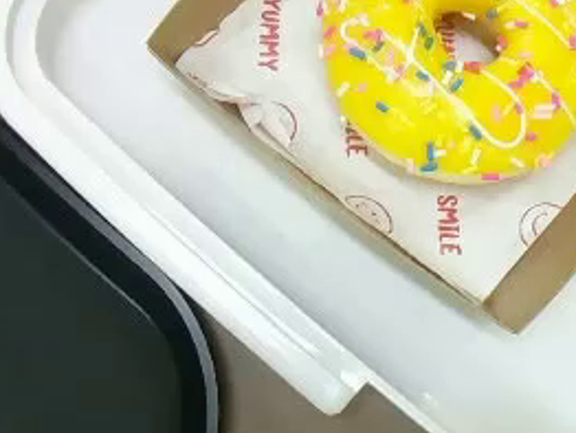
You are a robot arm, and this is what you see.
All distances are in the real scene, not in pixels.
The straight-line distance between point (51, 113) and point (537, 368) is 17.8 cm.
The estimated depth of point (352, 1) from the camera is 23.4 cm.
The Euclidean distance from point (559, 71) to point (570, 348) measures 9.2 cm.
Taking depth into account, point (315, 326) and point (7, 396) are 11.0 cm apart.
Point (570, 348) is at a depth of 24.8 cm.
Point (559, 71) has a depth from the camera of 22.9 cm.
Measured from the camera, point (7, 396) is 25.5 cm away.
